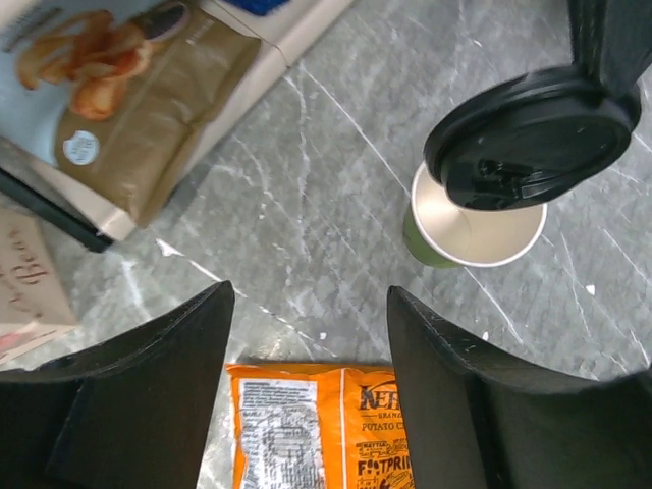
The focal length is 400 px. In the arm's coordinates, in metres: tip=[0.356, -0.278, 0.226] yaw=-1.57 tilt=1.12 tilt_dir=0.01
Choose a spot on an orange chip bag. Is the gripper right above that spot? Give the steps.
Orange chip bag: pixel (320, 427)
Where the gripper would land: (322, 322)
Offset right in the image ≈ 0.000 m
Offset up in the image ≈ -0.083 m
Image right, in the arm's axes = (cos(yaw), sin(yaw)) = (cos(-1.57), sin(-1.57)) = (0.001, -1.000)
Image up, in the arm's axes = (-sin(yaw), cos(yaw)) = (1.000, 0.001)
Move = offset right × image right + offset up × image up = 0.000 × (0.001, -1.000) + (-0.083) × (1.000, 0.001) = (-0.083, 0.000) m
Target = tip + move = (0.356, -0.278) + (-0.083, 0.000) = (0.273, -0.278) m
Distance to move = √((-0.083)² + 0.000²) = 0.083 m
Lined up (within 0.02 m)? 0.083 ≥ 0.02, so no
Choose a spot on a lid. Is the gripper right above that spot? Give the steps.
Lid: pixel (542, 131)
Where the gripper would land: (322, 322)
Offset right in the image ≈ 0.089 m
Offset up in the image ≈ 0.062 m
Image right, in the arm's axes = (cos(yaw), sin(yaw)) = (cos(-1.57), sin(-1.57)) = (0.001, -1.000)
Image up, in the arm's axes = (-sin(yaw), cos(yaw)) = (1.000, 0.001)
Move = offset right × image right + offset up × image up = 0.089 × (0.001, -1.000) + 0.062 × (1.000, 0.001) = (0.062, -0.089) m
Target = tip + move = (0.356, -0.278) + (0.062, -0.089) = (0.418, -0.367) m
Distance to move = √(0.062² + (-0.089)²) = 0.108 m
Lined up (within 0.02 m)? 0.108 ≥ 0.02, so no
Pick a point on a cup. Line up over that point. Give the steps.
Cup: pixel (438, 247)
Where the gripper would land: (322, 322)
Offset right in the image ≈ 0.076 m
Offset up in the image ≈ 0.043 m
Image right, in the arm's axes = (cos(yaw), sin(yaw)) = (cos(-1.57), sin(-1.57)) = (0.001, -1.000)
Image up, in the arm's axes = (-sin(yaw), cos(yaw)) = (1.000, 0.001)
Move = offset right × image right + offset up × image up = 0.076 × (0.001, -1.000) + 0.043 × (1.000, 0.001) = (0.043, -0.076) m
Target = tip + move = (0.356, -0.278) + (0.043, -0.076) = (0.399, -0.354) m
Distance to move = √(0.043² + (-0.076)²) = 0.087 m
Lined up already (within 0.02 m)? 0.087 ≥ 0.02, so no
